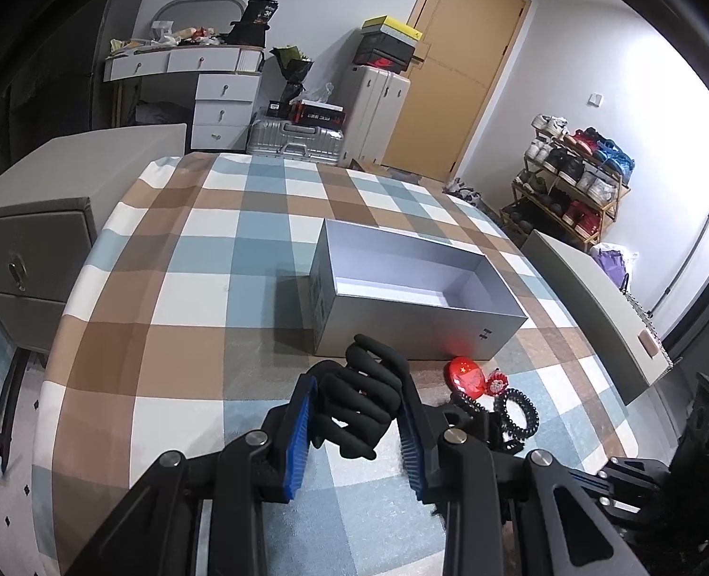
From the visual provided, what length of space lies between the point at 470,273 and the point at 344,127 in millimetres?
1529

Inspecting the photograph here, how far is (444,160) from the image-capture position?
232.9 cm

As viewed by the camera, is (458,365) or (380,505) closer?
(380,505)

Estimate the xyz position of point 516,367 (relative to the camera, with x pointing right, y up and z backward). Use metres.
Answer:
(0.179, -0.084, -0.276)

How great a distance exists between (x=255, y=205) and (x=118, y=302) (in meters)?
0.22

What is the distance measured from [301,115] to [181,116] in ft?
2.83

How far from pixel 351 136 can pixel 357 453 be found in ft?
5.64

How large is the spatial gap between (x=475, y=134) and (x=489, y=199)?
0.63m

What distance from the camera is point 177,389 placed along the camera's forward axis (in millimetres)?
159

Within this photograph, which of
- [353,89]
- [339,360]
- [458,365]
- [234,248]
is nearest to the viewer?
[339,360]

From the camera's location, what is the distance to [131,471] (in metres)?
0.11

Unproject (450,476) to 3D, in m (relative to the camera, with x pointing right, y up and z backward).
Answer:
(0.026, -0.049, -0.062)

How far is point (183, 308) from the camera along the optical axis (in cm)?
20.9

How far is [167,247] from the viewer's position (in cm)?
25.5

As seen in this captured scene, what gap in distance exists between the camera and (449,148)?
7.381 feet

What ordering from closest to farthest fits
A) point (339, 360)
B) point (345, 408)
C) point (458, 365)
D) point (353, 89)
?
point (345, 408)
point (339, 360)
point (458, 365)
point (353, 89)

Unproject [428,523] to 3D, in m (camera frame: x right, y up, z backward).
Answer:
(0.048, -0.149, -0.137)

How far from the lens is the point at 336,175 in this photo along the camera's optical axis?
525 millimetres

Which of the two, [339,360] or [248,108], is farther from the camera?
[248,108]

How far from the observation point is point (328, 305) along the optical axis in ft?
0.62

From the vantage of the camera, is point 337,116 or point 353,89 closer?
point 337,116

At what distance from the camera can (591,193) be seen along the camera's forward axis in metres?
1.06

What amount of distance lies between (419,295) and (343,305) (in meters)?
0.15
